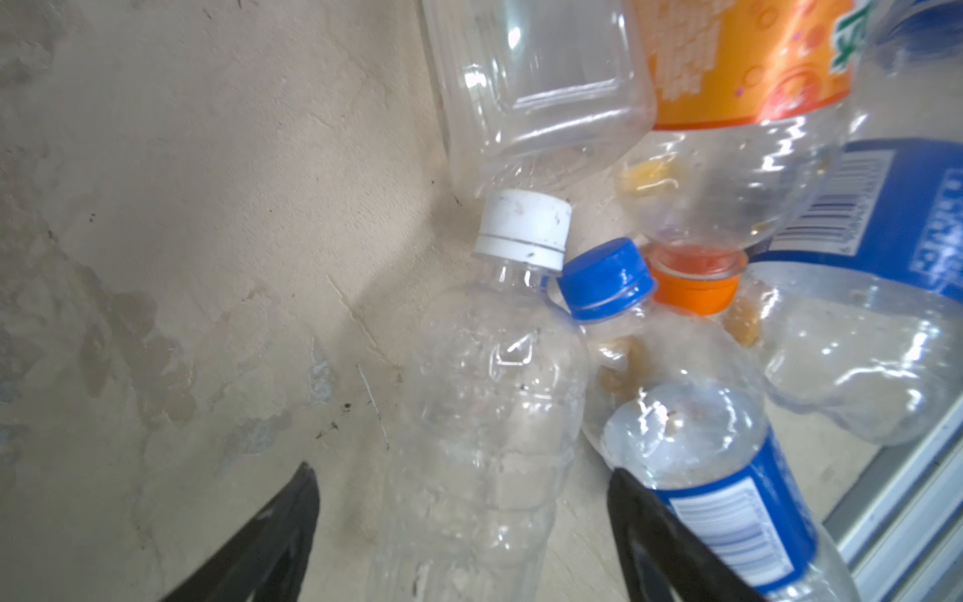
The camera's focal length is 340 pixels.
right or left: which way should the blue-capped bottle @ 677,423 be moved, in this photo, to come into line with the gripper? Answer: Left
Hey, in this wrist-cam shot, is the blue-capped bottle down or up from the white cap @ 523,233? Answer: Down
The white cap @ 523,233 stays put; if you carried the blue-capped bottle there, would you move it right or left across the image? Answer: Left
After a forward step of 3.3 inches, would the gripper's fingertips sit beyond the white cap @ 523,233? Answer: Yes
